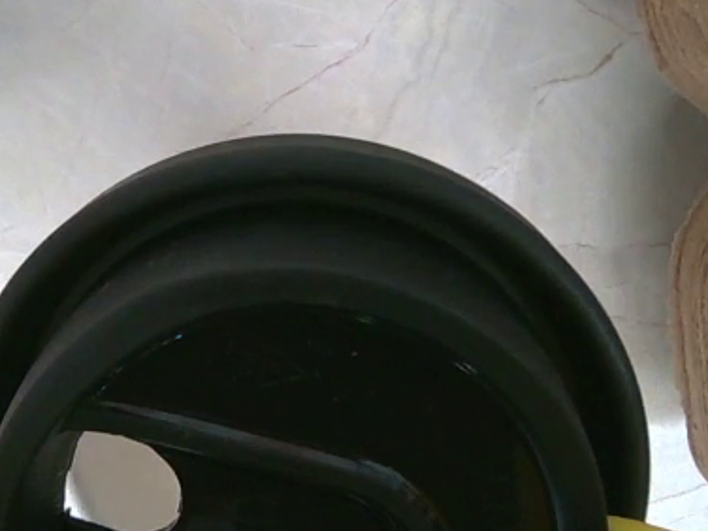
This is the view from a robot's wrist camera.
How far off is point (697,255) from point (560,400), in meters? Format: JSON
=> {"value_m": 0.130}
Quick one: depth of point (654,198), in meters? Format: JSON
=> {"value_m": 0.240}
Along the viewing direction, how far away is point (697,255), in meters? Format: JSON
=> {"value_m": 0.191}
